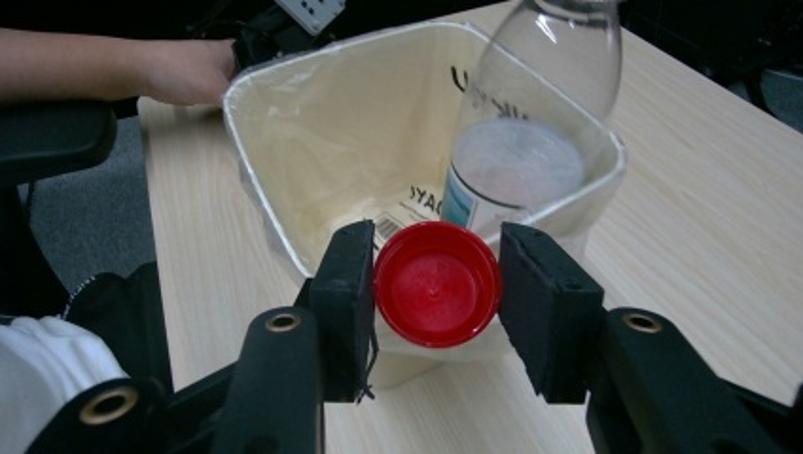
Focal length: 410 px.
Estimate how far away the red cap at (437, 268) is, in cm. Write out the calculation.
Real size ≈ 2.9 cm
Edges: (437, 222), (437, 347)
Size in pixels = 347 - 222 = 125 px
Distance = focal length · real size / size in pixels = 410 · 2.9 / 125 = 9.5 cm
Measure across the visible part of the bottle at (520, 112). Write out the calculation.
Real size ≈ 5.0 cm
Edges: (462, 99), (580, 126)
Size in pixels = √((580 - 462)² + (126 - 99)²) = 121 px
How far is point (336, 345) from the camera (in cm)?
7.5
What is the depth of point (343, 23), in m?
0.601
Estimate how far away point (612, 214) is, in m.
0.347
